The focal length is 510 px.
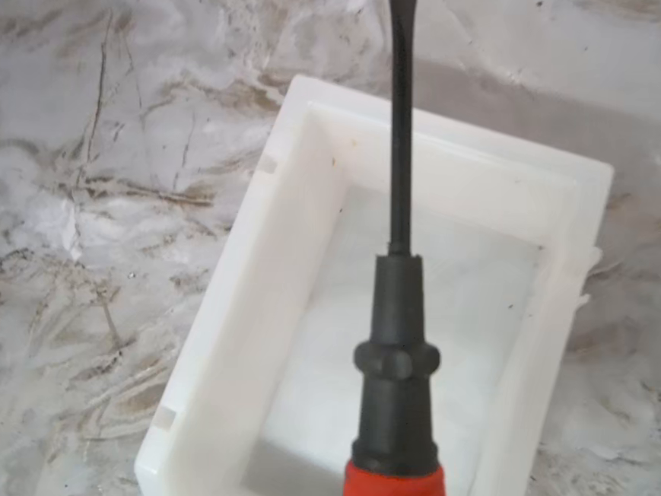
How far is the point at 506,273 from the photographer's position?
9.16 inches

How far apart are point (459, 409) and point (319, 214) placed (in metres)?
0.104

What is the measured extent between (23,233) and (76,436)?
0.364ft

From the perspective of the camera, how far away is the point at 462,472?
0.219m

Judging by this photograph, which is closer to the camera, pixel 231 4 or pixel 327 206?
pixel 327 206

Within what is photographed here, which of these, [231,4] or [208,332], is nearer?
[208,332]

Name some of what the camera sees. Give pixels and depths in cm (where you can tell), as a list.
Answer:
- screwdriver (395, 310)
- bin (221, 334): 18.4 cm

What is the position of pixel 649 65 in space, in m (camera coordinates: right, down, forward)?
(0.162, -0.086, 0.239)

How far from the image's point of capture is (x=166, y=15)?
1.056 feet

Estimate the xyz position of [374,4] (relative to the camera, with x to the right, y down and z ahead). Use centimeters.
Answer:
(2.7, -12.8, 28.8)

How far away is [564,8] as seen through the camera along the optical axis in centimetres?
25.8

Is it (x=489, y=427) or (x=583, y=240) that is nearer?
(x=583, y=240)

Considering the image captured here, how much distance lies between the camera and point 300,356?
0.818 ft

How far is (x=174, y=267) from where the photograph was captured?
0.922 ft

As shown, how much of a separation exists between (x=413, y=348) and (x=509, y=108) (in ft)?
0.671

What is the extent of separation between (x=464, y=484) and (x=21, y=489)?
21.7 centimetres

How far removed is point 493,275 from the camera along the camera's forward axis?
23.4cm

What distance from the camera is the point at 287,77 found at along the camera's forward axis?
0.291m
